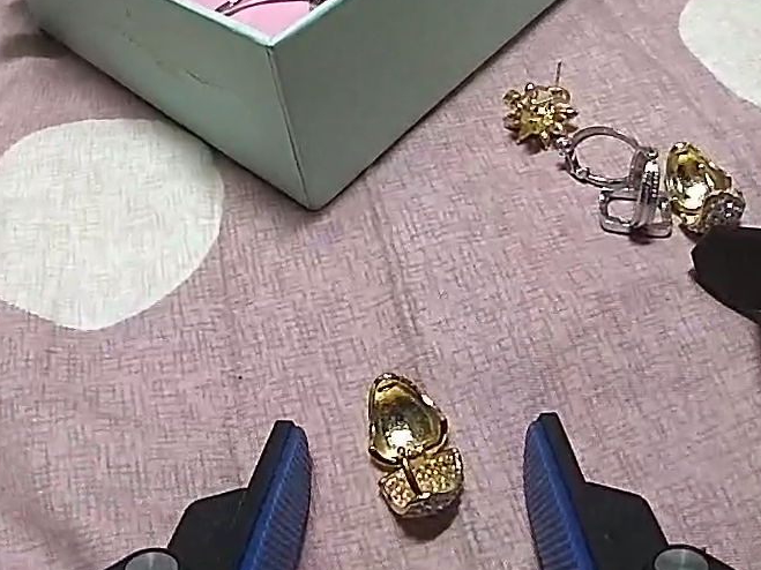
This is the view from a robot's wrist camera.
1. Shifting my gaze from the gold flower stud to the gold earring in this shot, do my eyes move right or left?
left
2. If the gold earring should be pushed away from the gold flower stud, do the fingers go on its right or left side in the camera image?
right
